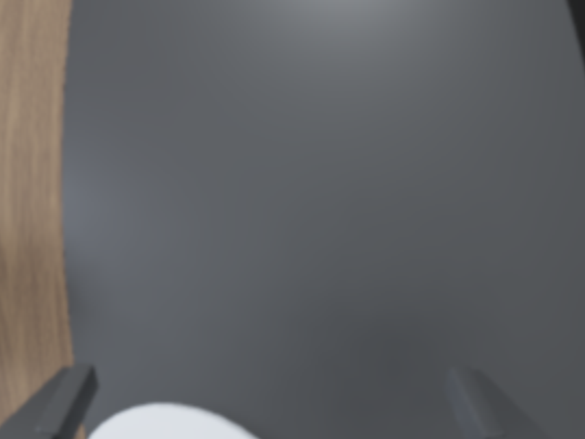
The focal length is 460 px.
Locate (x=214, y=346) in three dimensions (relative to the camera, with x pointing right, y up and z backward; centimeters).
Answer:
(-2.9, -4.8, -16.6)

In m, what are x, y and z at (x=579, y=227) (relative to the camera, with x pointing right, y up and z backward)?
(0.105, -0.004, -0.145)

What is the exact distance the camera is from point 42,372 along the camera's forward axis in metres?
0.179

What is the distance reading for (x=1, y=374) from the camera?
183mm

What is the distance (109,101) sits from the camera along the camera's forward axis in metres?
0.188

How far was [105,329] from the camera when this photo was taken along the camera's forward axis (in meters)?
0.175

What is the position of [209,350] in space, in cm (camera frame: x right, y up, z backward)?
(-3.1, -5.0, -16.6)

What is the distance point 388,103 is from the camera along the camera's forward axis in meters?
0.165

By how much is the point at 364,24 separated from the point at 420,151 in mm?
57

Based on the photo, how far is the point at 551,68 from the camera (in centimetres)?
15.4

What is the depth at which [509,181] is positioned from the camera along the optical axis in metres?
0.153

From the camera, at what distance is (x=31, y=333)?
0.597 ft

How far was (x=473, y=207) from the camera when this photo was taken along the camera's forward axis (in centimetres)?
15.4
